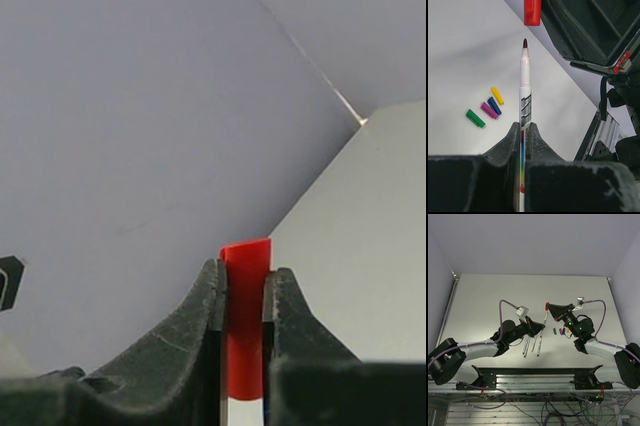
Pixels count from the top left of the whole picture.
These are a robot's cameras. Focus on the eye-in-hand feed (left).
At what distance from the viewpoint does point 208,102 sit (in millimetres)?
843

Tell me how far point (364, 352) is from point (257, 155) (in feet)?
1.420

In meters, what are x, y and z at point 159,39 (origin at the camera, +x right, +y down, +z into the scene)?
(-0.071, -0.238, 0.813)

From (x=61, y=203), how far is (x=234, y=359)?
0.664 meters

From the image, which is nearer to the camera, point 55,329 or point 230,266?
point 230,266

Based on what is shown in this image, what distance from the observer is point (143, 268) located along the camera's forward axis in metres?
0.818

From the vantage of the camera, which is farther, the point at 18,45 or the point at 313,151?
the point at 313,151

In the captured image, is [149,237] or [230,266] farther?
[149,237]

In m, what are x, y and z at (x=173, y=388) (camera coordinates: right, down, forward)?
(-0.005, 0.022, 0.075)

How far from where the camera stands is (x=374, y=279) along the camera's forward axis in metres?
0.573

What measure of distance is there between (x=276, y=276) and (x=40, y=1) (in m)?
0.717

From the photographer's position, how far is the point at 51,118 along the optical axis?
76.6 centimetres

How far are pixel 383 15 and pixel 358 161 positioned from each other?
19.5cm

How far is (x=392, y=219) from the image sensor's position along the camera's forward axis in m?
0.625

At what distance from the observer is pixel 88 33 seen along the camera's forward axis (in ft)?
2.551

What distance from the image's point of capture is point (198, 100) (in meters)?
0.838

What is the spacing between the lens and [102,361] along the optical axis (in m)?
0.803
